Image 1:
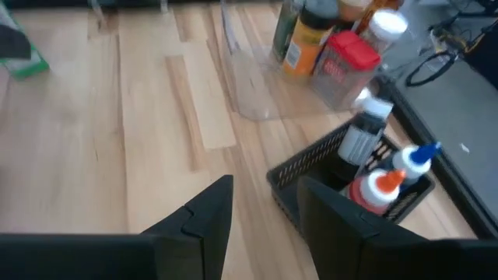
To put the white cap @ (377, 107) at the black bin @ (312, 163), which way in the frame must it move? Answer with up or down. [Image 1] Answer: down
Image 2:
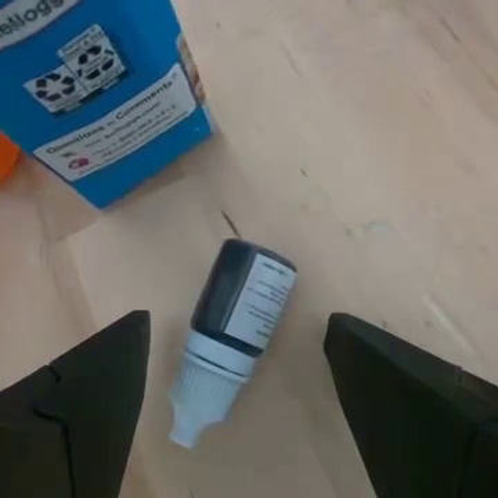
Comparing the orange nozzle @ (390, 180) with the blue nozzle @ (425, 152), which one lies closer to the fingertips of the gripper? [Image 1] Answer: orange nozzle
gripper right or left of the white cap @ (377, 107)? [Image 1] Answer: left
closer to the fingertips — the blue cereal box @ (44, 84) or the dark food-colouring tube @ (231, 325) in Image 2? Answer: dark food-colouring tube
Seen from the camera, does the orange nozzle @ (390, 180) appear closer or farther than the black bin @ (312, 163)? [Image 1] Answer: closer
